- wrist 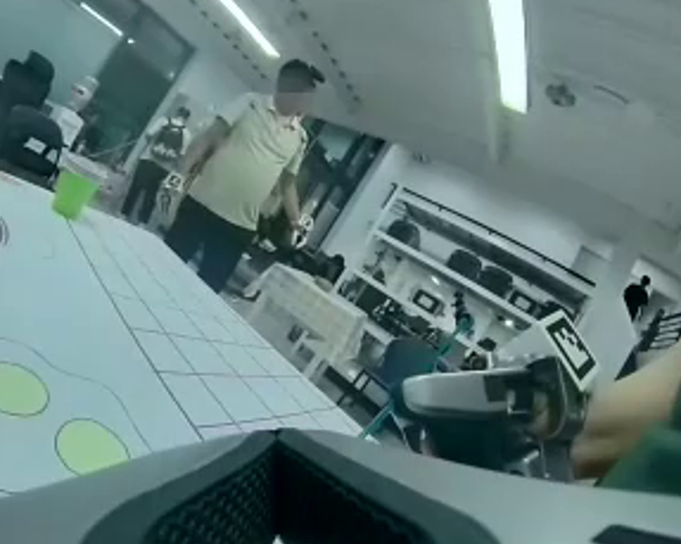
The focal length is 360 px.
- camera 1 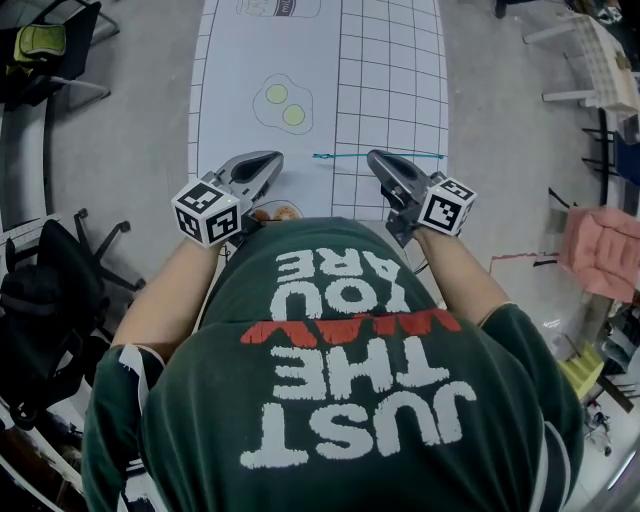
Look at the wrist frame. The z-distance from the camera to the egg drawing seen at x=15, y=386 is 15 centimetres.
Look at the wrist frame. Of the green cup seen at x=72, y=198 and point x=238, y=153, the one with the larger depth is point x=238, y=153.
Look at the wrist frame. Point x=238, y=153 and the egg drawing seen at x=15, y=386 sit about 176 centimetres from each other.
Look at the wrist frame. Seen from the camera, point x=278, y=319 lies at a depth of 394 centimetres.
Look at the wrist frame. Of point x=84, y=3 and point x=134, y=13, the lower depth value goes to point x=84, y=3.
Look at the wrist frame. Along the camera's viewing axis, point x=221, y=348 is 43 centimetres out.
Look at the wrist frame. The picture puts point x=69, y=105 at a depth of 309 centimetres.
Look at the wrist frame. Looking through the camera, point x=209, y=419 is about 28 centimetres away.
